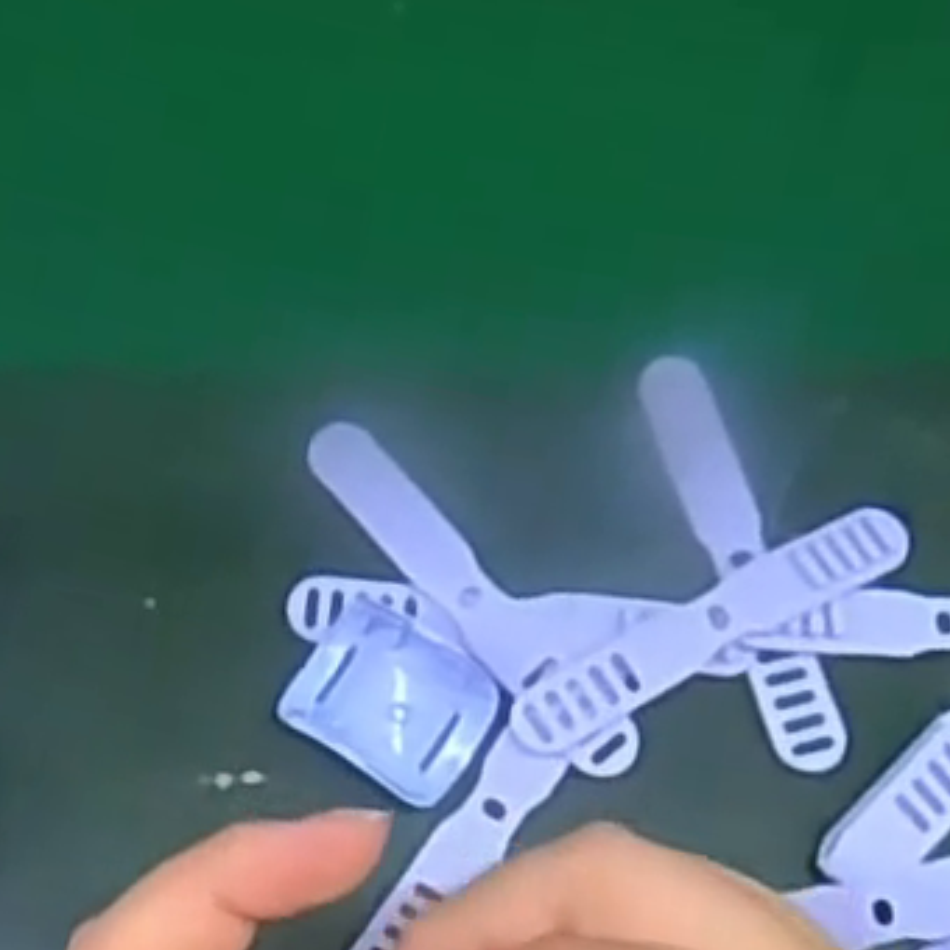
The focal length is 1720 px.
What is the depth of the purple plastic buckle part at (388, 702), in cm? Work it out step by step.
Opposite edges: (311, 639), (478, 752)
Physical size ≈ 4.0 cm
Size in pixels = √((478 - 311)² + (752 - 639)²) = 202 px
Depth = focal length · physical size / size in pixels = 1720 · 4.0 / 202 = 34.1 cm
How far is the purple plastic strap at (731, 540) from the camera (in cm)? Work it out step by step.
Opposite edges: (657, 358), (823, 772)
Physical size ≈ 9.2 cm
Size in pixels = √((823 - 657)² + (772 - 358)²) = 446 px
Depth = focal length · physical size / size in pixels = 1720 · 9.2 / 446 = 35.5 cm
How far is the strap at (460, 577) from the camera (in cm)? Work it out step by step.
Opposite edges: (329, 423), (633, 763)
Physical size ≈ 9.4 cm
Size in pixels = √((633 - 329)² + (763 - 423)²) = 456 px
Depth = focal length · physical size / size in pixels = 1720 · 9.4 / 456 = 35.5 cm
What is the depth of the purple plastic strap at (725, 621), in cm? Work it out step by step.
Opposite edges: (512, 738), (898, 518)
Physical size ≈ 9.0 cm
Size in pixels = √((898 - 512)² + (738 - 518)²) = 444 px
Depth = focal length · physical size / size in pixels = 1720 · 9.0 / 444 = 34.9 cm
